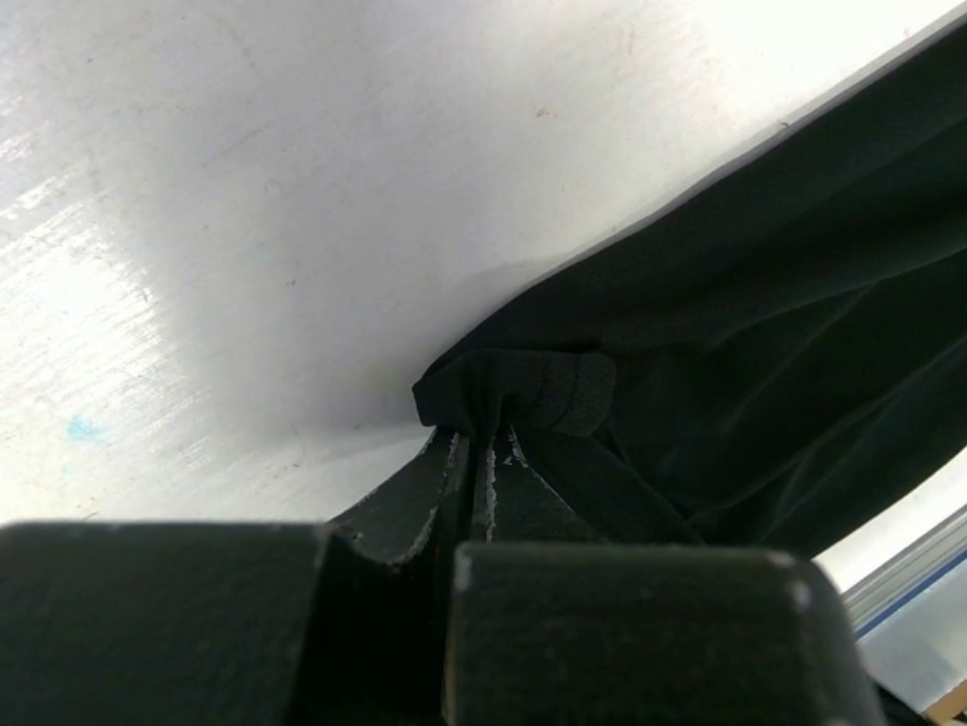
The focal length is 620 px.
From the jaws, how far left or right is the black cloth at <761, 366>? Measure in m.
right by 0.079 m
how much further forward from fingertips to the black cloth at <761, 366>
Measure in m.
0.030 m
